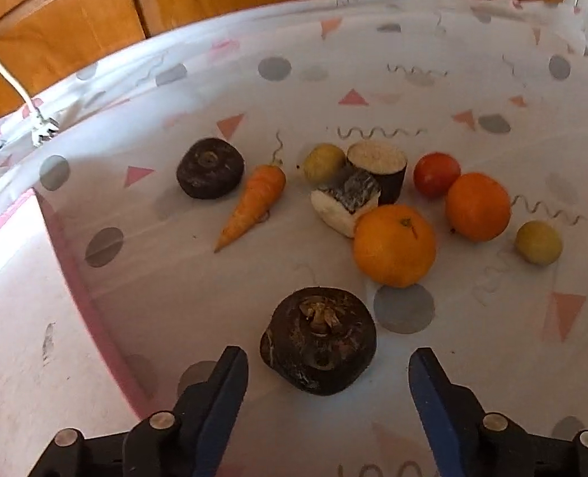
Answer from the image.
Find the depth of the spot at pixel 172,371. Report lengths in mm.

Around 151 millimeters

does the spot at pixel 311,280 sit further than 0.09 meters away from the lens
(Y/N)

Y

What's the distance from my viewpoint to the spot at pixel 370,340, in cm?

Around 13.5 centimeters

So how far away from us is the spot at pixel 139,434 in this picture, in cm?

Around 6.6 centimeters

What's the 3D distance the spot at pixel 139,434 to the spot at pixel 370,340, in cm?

Around 9.8 centimeters

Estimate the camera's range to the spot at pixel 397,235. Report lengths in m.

Around 0.149 meters

